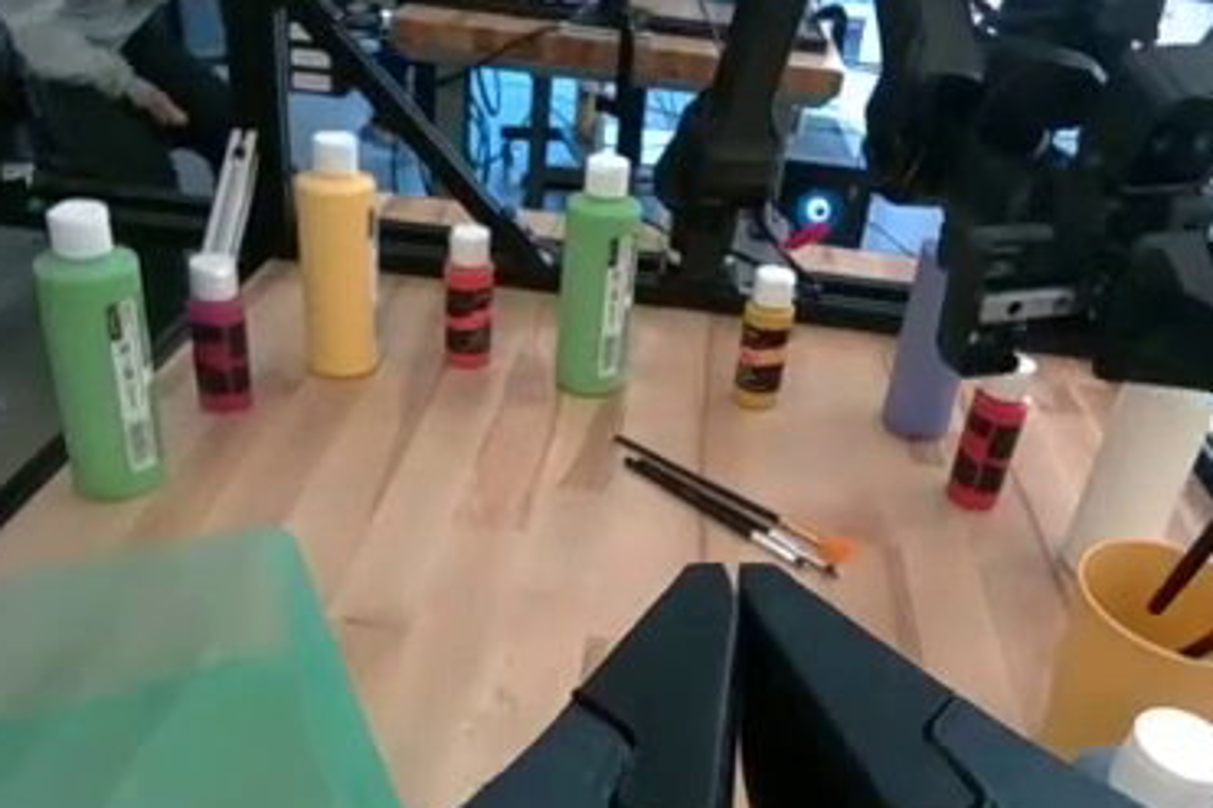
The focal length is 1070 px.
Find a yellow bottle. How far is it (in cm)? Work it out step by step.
Position in the image: (338, 194)
Endpoints: (332, 132), (342, 377)
Size in the image = √((342 - 332)² + (377 - 132)²) = 245 px
Physical size ≈ 16.3 cm
Distance = focal length · physical size / size in the image = 1070 · 16.3 / 245 = 71.2 cm
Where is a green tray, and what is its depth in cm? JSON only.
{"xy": [112, 701], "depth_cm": 46.9}
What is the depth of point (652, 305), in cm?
89.2
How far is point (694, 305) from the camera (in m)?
0.897
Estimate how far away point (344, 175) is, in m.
0.669
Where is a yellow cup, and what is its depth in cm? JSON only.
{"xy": [1123, 672], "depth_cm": 43.1}
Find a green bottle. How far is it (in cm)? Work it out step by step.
Position in the image: (89, 286)
Endpoints: (76, 200), (120, 497)
Size in the image = √((120 - 76)² + (497 - 200)²) = 300 px
Physical size ≈ 16.3 cm
Distance = focal length · physical size / size in the image = 1070 · 16.3 / 300 = 58.1 cm
